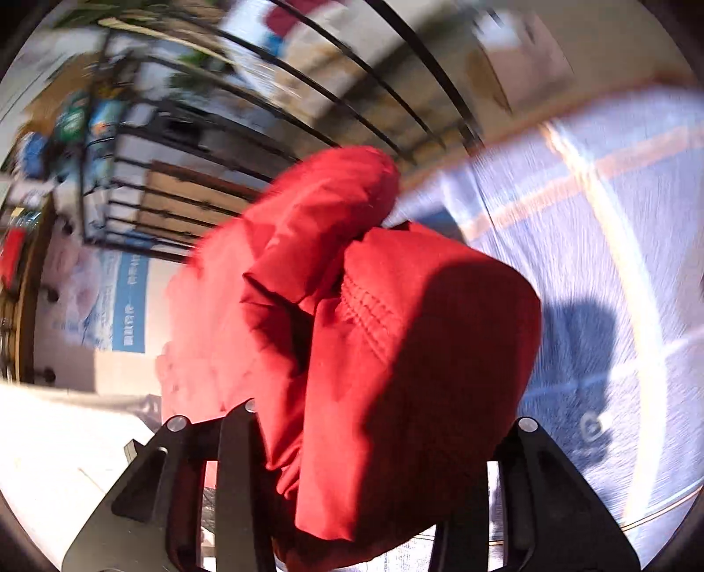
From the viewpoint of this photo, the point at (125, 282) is 93 centimeters away.
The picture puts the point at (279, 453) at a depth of 6 centimeters.
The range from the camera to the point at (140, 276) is 100 centimeters.
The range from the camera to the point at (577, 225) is 17 centimeters.
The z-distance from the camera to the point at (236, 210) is 92 centimeters.
